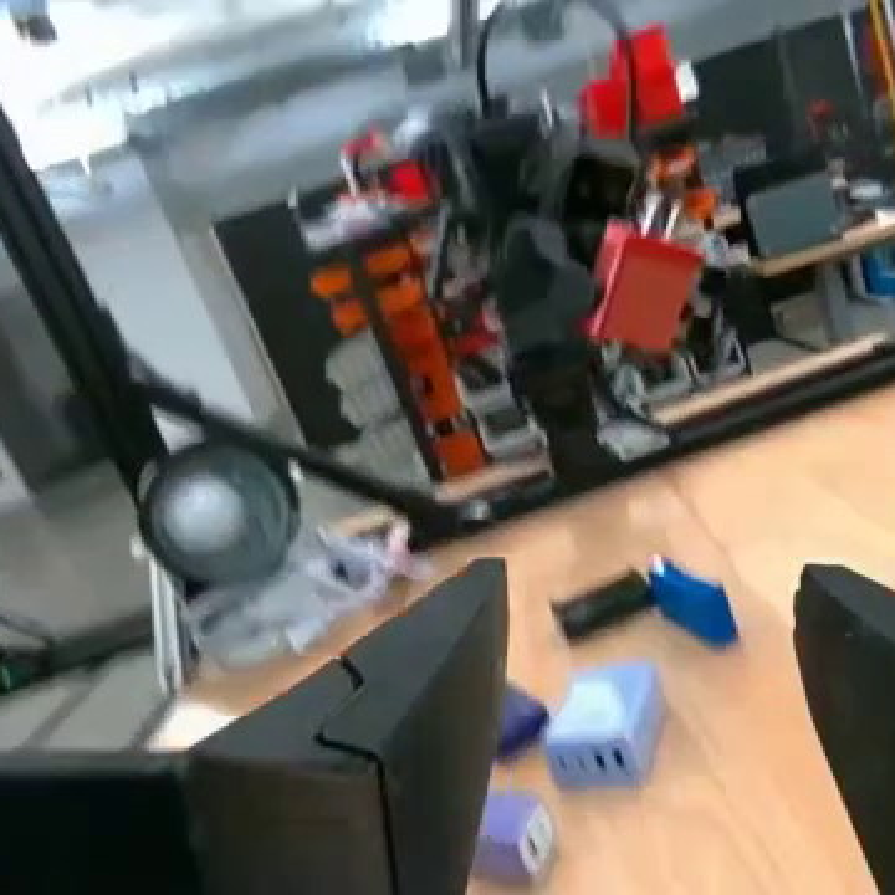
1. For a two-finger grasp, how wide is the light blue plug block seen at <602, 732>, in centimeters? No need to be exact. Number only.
5
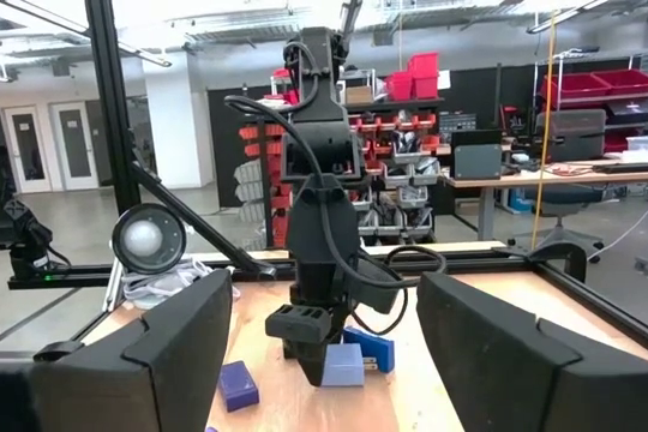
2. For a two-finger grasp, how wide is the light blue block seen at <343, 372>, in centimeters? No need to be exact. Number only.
4
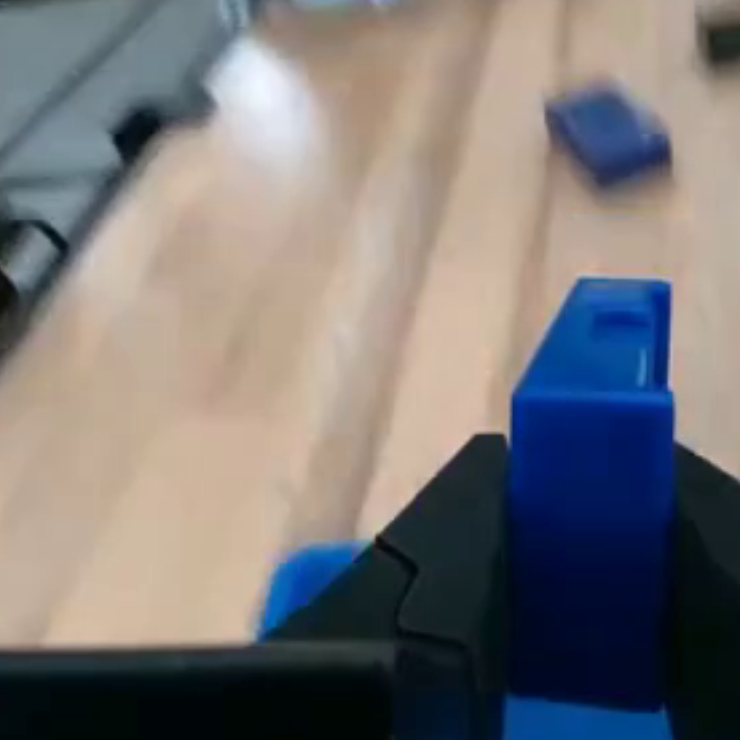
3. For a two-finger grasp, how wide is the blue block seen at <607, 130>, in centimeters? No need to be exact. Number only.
4
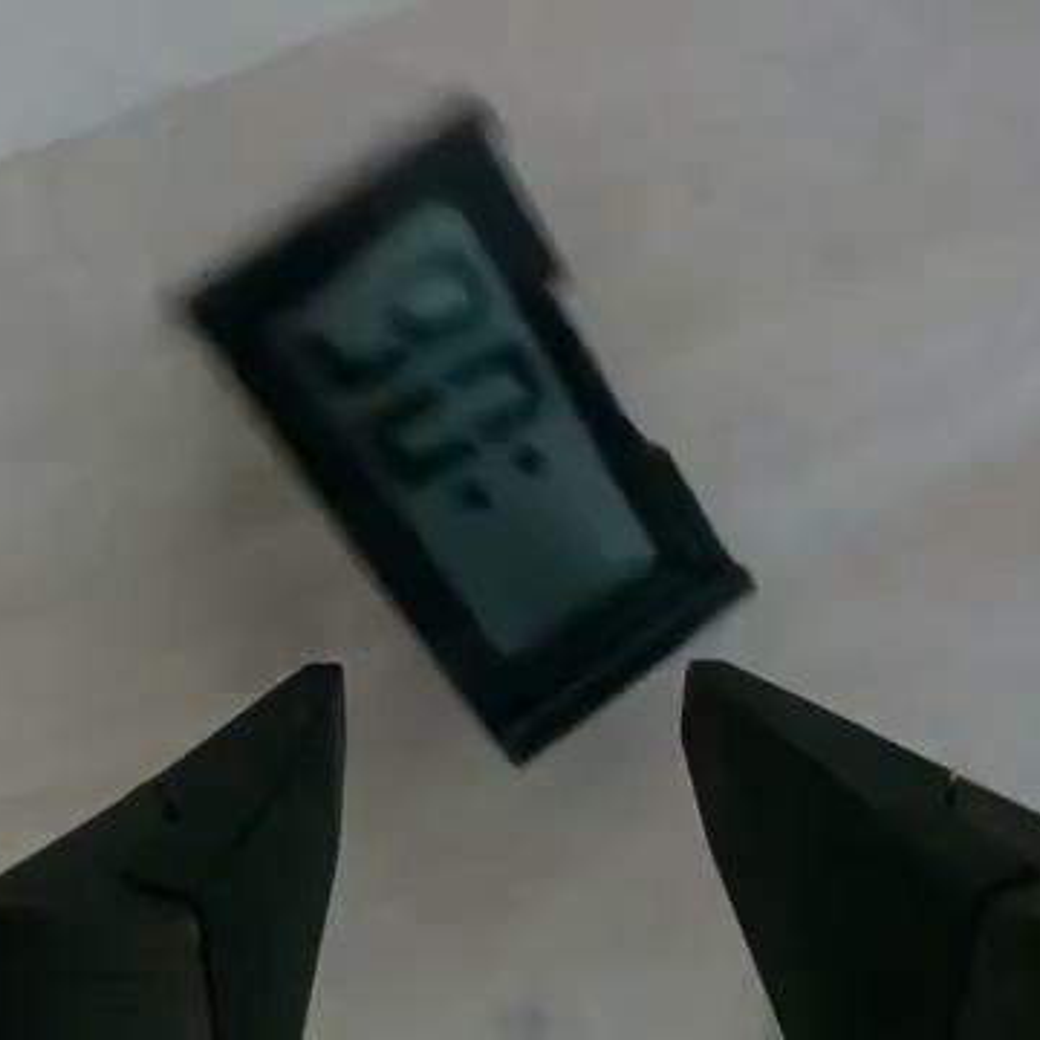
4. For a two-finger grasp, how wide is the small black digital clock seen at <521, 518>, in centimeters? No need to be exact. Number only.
3
